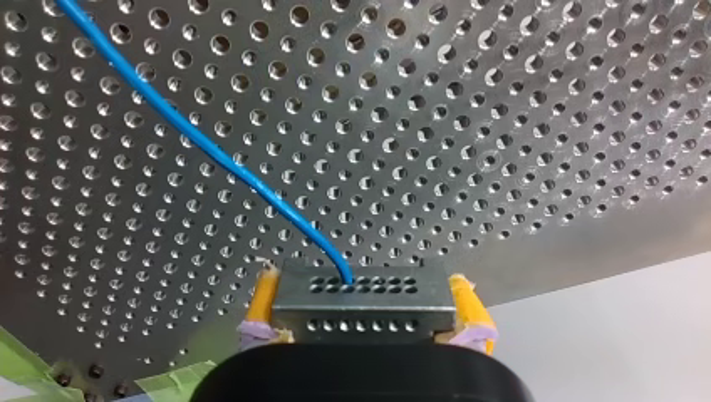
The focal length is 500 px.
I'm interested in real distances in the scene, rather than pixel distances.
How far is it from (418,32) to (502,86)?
0.175 ft

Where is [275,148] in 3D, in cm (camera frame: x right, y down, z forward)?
(-4.5, -3.7, 28.0)

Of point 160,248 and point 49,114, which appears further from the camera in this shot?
point 160,248

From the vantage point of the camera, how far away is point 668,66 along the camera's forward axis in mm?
257

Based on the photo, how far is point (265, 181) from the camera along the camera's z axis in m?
0.29

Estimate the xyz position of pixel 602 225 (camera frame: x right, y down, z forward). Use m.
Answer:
(0.157, 0.007, 0.324)

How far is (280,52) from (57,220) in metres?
0.17

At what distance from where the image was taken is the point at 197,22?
23.2 centimetres

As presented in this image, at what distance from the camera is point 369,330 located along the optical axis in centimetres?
11.6

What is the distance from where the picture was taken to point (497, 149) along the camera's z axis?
28.3 centimetres

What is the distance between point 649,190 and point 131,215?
311 millimetres

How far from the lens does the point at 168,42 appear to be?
0.776 feet

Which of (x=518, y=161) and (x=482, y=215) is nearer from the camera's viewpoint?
(x=518, y=161)

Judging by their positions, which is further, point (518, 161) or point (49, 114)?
point (518, 161)

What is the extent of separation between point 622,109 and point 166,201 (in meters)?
0.26

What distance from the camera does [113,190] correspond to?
288 mm

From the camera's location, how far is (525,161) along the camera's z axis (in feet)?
0.95
